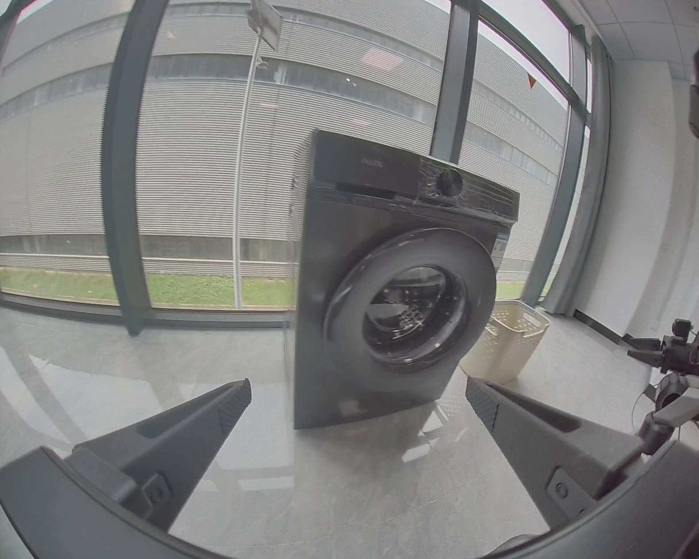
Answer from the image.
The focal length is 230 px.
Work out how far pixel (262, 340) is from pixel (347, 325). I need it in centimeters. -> Roughly 75.0 cm
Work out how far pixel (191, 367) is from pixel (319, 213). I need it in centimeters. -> Roughly 87.5 cm
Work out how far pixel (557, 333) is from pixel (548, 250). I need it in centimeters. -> Roughly 74.8 cm
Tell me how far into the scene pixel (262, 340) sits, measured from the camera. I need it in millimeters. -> Roughly 1065 mm
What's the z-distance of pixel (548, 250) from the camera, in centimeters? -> Roughly 165.8 cm
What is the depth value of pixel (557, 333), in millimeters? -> Roughly 1472 mm
